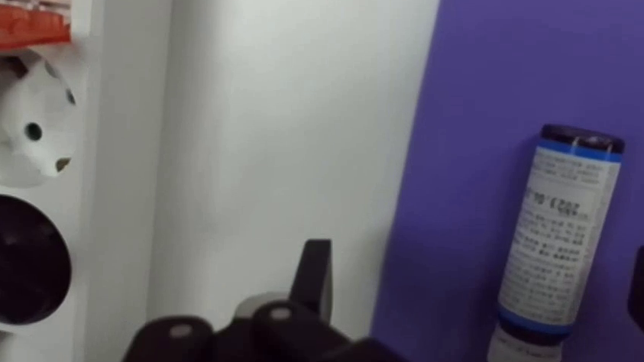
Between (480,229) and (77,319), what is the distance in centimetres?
12.7

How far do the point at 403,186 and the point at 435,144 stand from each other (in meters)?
0.017

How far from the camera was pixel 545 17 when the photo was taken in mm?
165

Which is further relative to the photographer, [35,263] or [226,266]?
[226,266]

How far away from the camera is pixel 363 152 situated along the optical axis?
185mm

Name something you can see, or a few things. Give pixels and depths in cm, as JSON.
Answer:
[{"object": "black plug", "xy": [3, 257], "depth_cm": 16.2}]

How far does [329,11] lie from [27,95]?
3.78 inches

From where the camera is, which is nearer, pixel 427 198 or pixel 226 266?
pixel 427 198

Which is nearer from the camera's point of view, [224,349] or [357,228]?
[224,349]

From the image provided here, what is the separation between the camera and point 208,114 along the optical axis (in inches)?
7.65

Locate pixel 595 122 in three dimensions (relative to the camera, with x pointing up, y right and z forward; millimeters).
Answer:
(18, 85, 167)

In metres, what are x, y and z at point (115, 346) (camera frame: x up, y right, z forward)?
(-0.055, -0.068, 0.193)

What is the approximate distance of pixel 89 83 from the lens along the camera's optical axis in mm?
160

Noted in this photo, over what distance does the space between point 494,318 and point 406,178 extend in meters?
0.056

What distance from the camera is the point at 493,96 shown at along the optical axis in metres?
0.172

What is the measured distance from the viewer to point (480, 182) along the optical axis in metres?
0.177

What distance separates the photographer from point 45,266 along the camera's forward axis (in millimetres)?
166

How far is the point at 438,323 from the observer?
0.189 metres
